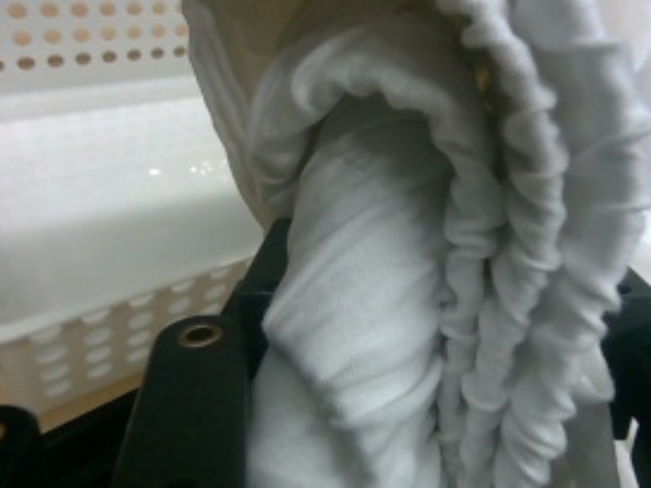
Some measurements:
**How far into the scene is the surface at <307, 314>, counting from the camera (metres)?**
0.072

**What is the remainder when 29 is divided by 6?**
The remainder when 29 is divided by 6 is 5.

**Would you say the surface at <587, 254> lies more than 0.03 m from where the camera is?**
yes

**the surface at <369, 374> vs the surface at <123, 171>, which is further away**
surface at <123, 171>

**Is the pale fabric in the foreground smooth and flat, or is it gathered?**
Gathered and bunched up

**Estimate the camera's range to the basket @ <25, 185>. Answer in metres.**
0.285

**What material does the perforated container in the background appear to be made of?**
White plastic

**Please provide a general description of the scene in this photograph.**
A bunched piece of pale grey or white fabric with gathered edges fills the centre and right of the view, close to the camera. Dark gripper parts are visible around its lower portion. Behind it on the left is a white container with rows of round holes.

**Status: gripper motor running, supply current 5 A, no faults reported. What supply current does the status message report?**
The status message reports a supply current of 5 A.

